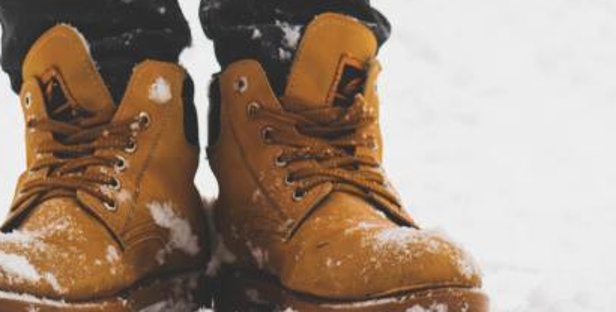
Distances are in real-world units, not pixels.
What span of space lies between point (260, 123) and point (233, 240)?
0.14 meters

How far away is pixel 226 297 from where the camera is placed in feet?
3.37

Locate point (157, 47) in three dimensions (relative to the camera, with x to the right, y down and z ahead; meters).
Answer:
(-0.16, -0.11, 0.95)

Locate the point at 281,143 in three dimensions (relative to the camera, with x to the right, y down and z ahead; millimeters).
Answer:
(-28, -13, 949)

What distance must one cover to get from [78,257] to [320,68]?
0.30 m

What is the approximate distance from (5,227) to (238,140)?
252 mm

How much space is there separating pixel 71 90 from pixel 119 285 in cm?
20

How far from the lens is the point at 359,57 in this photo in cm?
95

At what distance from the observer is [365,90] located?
0.97 m

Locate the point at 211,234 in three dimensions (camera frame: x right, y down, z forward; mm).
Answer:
(-110, 89, 1047)

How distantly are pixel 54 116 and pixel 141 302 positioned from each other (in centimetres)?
21

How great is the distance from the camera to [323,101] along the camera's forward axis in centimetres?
95

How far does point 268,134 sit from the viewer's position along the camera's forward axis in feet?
3.13

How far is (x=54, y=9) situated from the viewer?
90cm

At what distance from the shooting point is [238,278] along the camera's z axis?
1.00 m

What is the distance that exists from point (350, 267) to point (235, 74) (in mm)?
245

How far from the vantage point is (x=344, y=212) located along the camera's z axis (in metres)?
0.91

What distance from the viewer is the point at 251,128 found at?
0.96 meters
